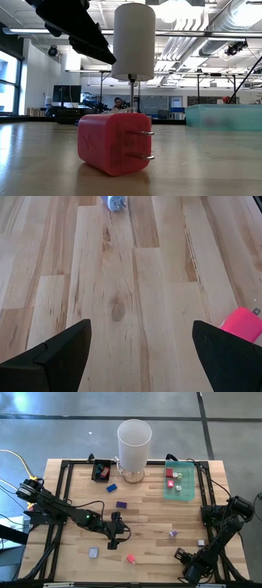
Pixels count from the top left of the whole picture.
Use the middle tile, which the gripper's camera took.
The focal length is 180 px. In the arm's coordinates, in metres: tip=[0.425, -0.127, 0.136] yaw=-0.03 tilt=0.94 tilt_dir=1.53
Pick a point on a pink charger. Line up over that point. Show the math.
Pink charger: at (243, 324)
Where the gripper would land: (132, 372)
Gap right in the image: about 0.115 m
Gap up in the image: about 0.040 m
Image right, in the arm's axes = (cos(yaw), sin(yaw)) = (cos(-0.03), sin(-0.03)) = (1.000, -0.030)
Image up, in the arm's axes = (-sin(yaw), cos(yaw)) = (0.030, 1.000)
Move = gap right * image right + gap up * image up = 0.115 * (1.000, -0.030) + 0.040 * (0.030, 1.000) = (0.116, 0.037) m
New position = tip + move = (0.425, -0.127) + (0.116, 0.037) = (0.541, -0.090) m
Length of the move = sqrt(0.116^2 + 0.037^2) = 0.122 m
Lined up before the move (within 0.02 m)? 0.122 >= 0.02, so no
